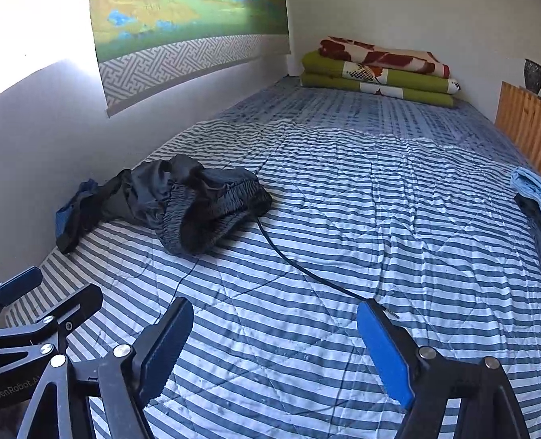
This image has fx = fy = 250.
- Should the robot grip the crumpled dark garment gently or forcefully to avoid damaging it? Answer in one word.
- Gently
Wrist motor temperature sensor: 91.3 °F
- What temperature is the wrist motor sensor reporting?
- 91.3 °F
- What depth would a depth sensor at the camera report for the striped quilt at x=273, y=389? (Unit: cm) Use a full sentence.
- In camera coordinates, the striped quilt at x=273, y=389 has a depth of 21.2cm.
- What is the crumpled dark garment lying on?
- It is lying on a striped cover spread over the bed.
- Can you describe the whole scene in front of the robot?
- Black gripper parts with blue pads reach in over a wide bed-like surface with a striped cover. A rumpled dark garment and a thin dark cord lie on it, and folded bedding is stacked at the far end. A colourful hanging with a patterned lower border is on the left wall.
